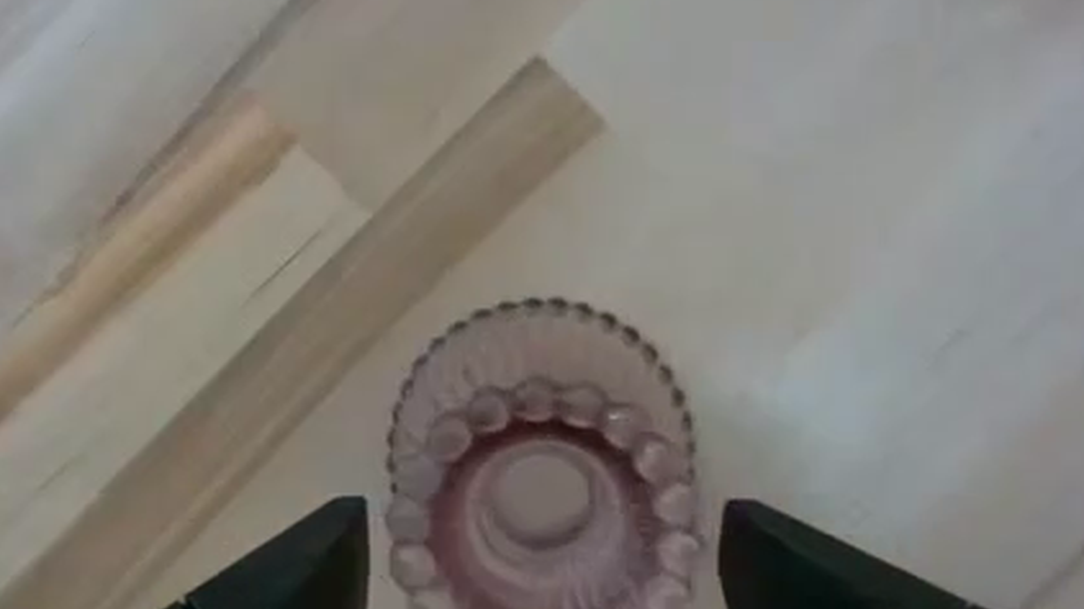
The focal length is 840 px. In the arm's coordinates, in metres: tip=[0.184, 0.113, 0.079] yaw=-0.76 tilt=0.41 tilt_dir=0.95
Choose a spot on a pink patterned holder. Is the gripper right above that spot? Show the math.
Pink patterned holder: at (571, 607)
Going straight down, the gripper lands at: (539, 493)
Offset right in the picture: about 0.003 m
Offset up in the picture: about -0.014 m
Picture right, in the arm's axes = (cos(yaw), sin(yaw)) = (cos(-0.76), sin(-0.76)) = (0.725, -0.689)
Picture up, in the arm's axes = (-sin(yaw), cos(yaw)) = (0.689, 0.725)
Move = offset right * picture right + offset up * picture up = 0.003 * (0.725, -0.689) + (-0.014) * (0.689, 0.725) = (-0.007, -0.012) m
Target = tip + move = (0.184, 0.113) + (-0.007, -0.012) = (0.177, 0.101) m
Distance to move = sqrt((-0.007)^2 + (-0.012)^2) = 0.014 m
Lined up (within 0.02 m)? 0.014 < 0.02, so yes
